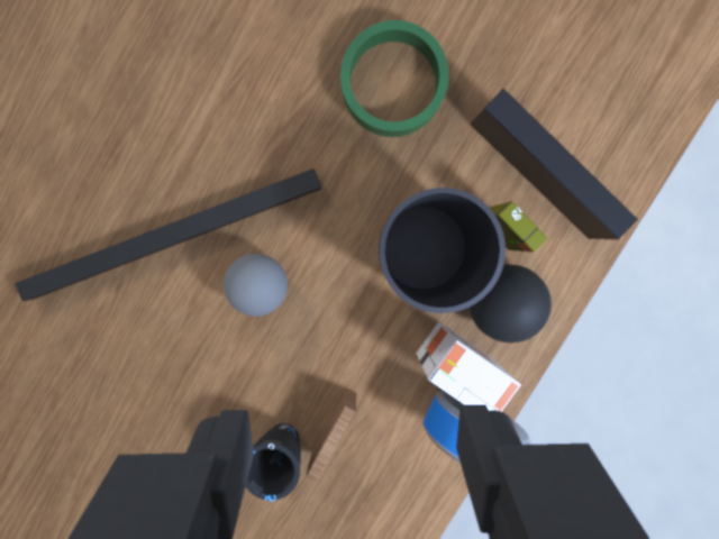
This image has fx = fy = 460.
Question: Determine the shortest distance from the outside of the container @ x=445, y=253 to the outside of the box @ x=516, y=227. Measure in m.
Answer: 0.014

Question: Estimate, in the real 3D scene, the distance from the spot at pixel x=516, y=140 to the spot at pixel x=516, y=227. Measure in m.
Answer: 0.071

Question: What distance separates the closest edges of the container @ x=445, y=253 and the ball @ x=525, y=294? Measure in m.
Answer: 0.008

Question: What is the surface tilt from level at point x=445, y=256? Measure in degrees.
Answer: 0

